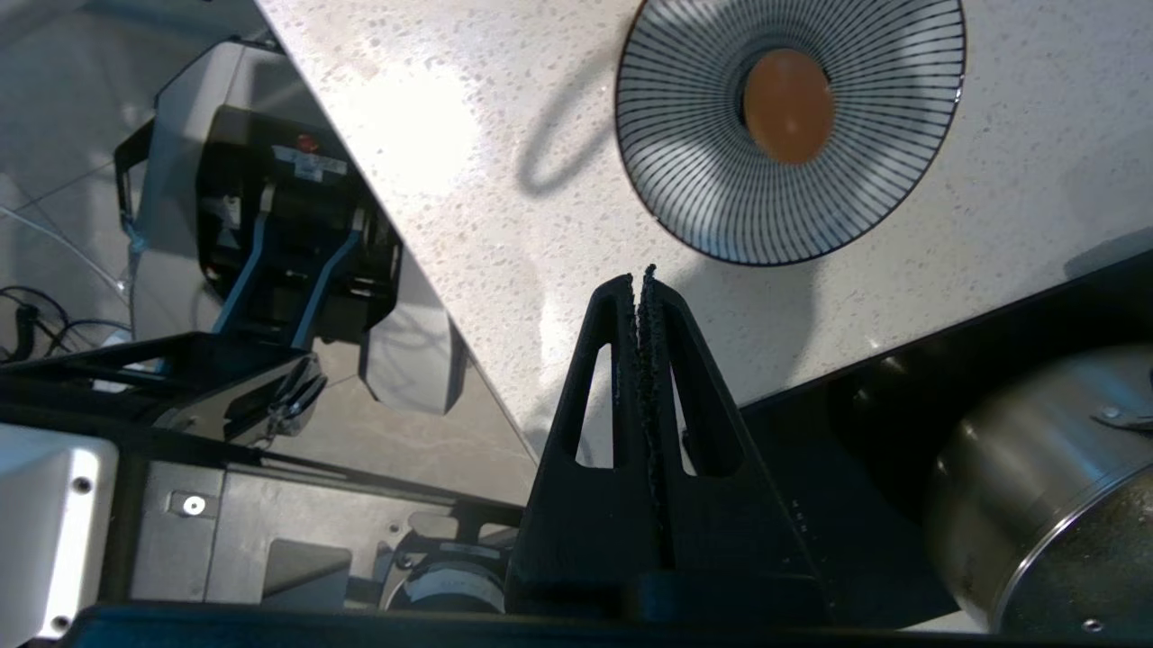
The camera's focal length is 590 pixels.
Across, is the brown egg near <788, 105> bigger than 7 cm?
No.
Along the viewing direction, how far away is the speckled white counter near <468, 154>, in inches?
About 13.3 in.
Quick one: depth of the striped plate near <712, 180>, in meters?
About 0.336 m.
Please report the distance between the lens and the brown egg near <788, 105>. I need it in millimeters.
About 296 mm.
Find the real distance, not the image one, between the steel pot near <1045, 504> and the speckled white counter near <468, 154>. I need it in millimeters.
About 392 mm.
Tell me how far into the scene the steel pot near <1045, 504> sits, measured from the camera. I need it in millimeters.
About 335 mm.
